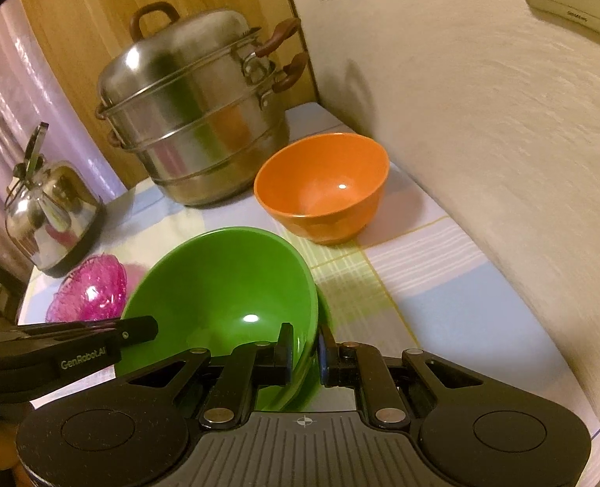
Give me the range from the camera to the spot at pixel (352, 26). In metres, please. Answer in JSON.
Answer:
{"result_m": 0.330}
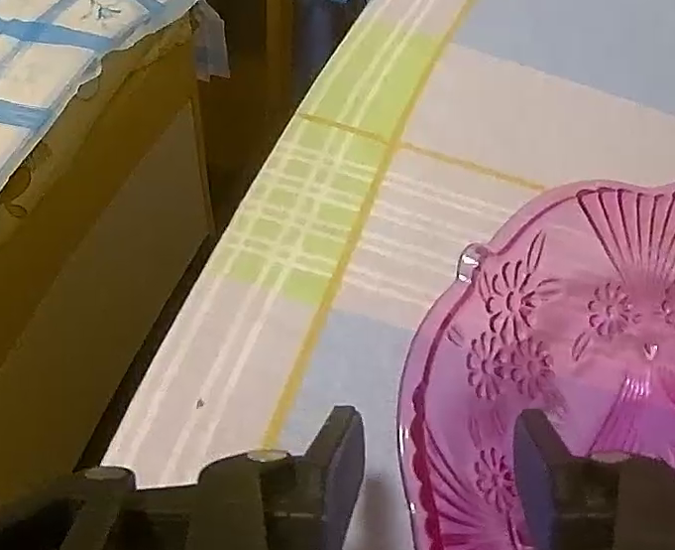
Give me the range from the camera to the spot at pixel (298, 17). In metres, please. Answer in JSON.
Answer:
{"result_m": 1.368}
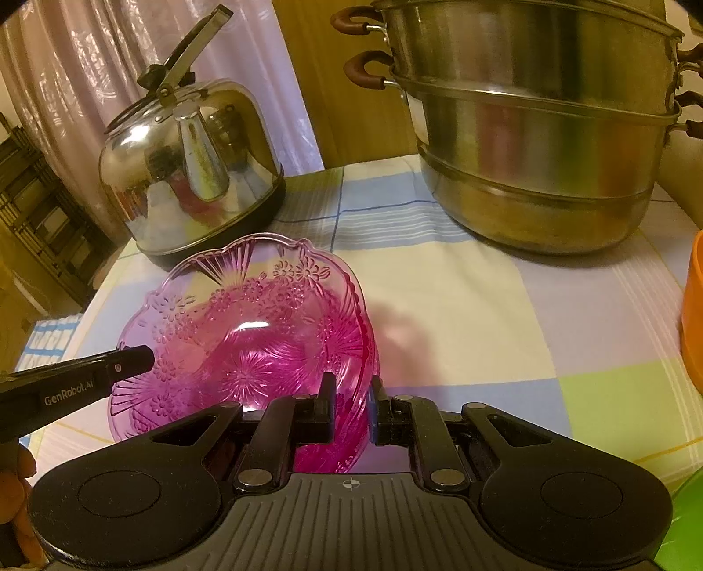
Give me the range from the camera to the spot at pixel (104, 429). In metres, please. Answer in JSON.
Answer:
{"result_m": 0.238}
